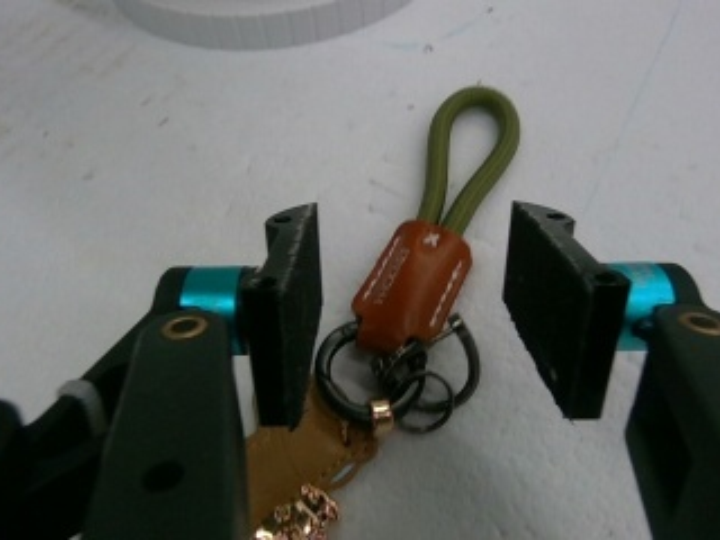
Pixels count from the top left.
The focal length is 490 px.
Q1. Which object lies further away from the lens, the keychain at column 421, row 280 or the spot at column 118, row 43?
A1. The spot at column 118, row 43.

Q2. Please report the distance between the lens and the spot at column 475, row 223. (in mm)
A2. ~148 mm.

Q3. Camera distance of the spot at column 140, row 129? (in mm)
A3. ~181 mm.

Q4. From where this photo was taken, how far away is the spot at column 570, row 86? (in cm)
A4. ~17.4 cm.

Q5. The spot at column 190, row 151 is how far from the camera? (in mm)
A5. ~173 mm.

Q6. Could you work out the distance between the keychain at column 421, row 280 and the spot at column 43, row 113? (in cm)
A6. ~16.4 cm.

